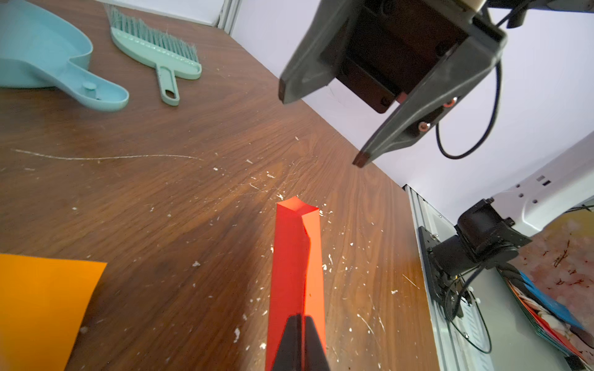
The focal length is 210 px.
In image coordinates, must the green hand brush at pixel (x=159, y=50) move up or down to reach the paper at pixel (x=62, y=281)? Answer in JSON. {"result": "down"}
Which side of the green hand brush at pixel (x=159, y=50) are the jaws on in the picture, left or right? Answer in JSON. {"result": "right"}
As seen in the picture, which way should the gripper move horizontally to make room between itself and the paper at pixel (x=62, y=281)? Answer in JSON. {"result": "right"}
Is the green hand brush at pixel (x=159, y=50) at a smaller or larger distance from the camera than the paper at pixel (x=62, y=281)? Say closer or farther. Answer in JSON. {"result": "farther"}
